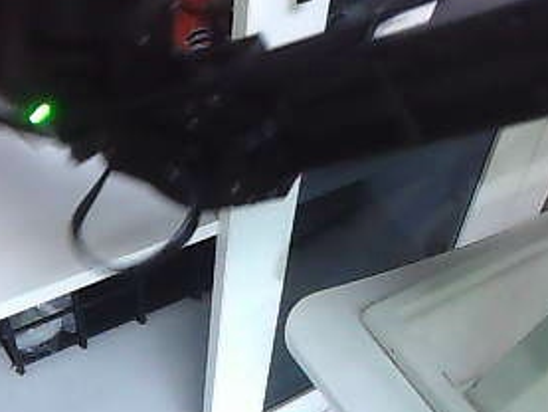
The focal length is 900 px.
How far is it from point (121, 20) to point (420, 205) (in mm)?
570

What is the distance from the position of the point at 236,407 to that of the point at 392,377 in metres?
0.255

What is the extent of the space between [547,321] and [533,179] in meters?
0.296

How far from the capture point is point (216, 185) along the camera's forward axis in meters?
0.402

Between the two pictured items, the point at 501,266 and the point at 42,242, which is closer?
the point at 42,242

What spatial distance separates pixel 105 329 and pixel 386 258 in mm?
406

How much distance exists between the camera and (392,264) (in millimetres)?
961

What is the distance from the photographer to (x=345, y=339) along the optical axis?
2.638 feet

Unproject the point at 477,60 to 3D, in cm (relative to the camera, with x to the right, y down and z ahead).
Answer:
(7.5, -5.4, 32.9)

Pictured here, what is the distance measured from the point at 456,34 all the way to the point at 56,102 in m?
0.179

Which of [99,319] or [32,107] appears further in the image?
[99,319]

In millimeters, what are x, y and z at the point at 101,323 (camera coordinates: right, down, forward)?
(-213, 147, 1138)

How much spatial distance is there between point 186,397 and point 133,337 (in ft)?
0.366

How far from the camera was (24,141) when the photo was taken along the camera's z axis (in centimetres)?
80.6

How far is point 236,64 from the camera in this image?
0.400 meters

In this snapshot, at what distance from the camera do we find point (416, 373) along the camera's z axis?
78.0cm

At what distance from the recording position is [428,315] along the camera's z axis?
32.63 inches

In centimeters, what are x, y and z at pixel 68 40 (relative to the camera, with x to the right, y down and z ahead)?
(-8.3, -6.7, 38.0)

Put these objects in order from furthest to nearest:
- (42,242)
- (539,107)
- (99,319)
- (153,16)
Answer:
1. (99,319)
2. (42,242)
3. (153,16)
4. (539,107)

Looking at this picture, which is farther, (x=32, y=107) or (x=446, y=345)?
(x=446, y=345)

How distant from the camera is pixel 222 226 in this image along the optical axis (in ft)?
2.480

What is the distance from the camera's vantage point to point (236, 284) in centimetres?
81.1

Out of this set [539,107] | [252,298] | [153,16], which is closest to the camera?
[539,107]
